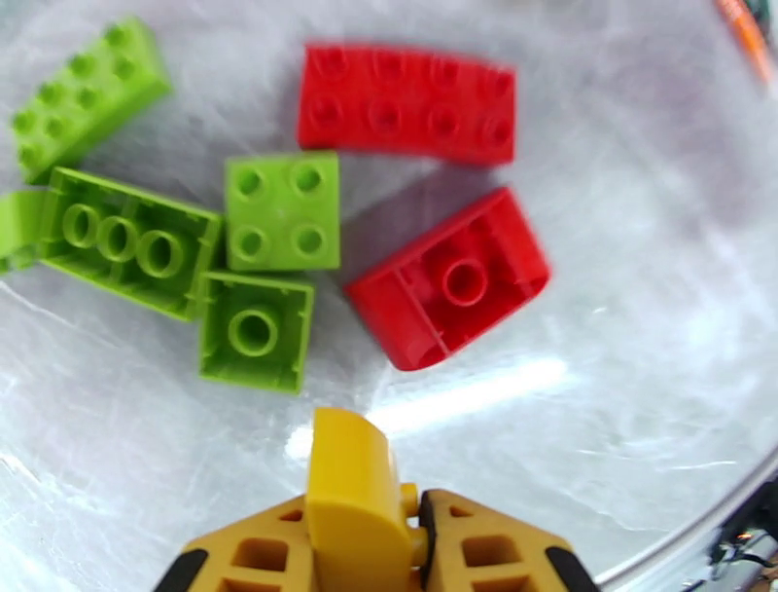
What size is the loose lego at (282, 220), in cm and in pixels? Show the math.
Physical span ≈ 3.2 cm
Edges: (282, 155), (282, 271)
Span in pixels = 271 − 155 = 116 px
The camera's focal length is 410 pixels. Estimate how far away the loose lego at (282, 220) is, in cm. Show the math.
Depth = focal length × physical span ÷ span in pixels = 410 × 3.2 ÷ 116 = 11.3 cm
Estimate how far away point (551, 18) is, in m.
0.118
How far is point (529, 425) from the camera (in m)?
0.151
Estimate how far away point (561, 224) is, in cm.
13.6
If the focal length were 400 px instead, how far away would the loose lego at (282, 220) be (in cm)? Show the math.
Depth = focal length × physical span ÷ span in pixels = 400 × 3.2 ÷ 116 = 11.0 cm
